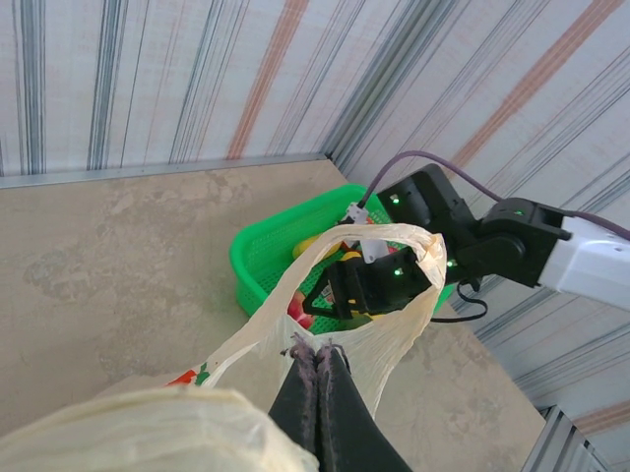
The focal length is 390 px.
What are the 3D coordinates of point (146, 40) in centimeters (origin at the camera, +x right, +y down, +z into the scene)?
(-22.2, -26.0, 51.2)

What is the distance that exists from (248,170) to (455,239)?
497 mm

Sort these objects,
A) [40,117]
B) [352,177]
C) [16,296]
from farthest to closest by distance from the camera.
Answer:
[352,177] → [40,117] → [16,296]

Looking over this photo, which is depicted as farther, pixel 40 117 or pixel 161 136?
pixel 161 136

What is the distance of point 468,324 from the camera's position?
0.83m

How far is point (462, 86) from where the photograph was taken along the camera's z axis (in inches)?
29.56

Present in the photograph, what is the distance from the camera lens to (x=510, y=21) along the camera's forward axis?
673 mm

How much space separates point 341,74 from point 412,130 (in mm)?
198

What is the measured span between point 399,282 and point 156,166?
481 mm

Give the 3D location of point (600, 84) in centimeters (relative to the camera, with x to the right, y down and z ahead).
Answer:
(46.3, -23.9, 60.6)

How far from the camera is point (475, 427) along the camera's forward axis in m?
0.61

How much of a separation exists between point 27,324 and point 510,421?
2.404 feet

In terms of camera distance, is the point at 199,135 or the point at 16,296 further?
the point at 199,135

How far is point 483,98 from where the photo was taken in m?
0.73

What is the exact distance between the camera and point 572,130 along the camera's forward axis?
0.64 m

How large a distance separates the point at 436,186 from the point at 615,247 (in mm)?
154

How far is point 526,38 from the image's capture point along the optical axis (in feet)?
2.17

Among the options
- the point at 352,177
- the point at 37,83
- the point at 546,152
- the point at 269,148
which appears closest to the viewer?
the point at 37,83

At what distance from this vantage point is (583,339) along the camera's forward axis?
2.250 ft

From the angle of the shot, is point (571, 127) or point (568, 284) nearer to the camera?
point (568, 284)

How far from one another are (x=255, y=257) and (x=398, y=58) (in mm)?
549

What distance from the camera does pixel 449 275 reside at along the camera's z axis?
0.39 metres

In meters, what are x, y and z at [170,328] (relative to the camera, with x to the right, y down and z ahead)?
(-0.179, 0.121, 0.486)
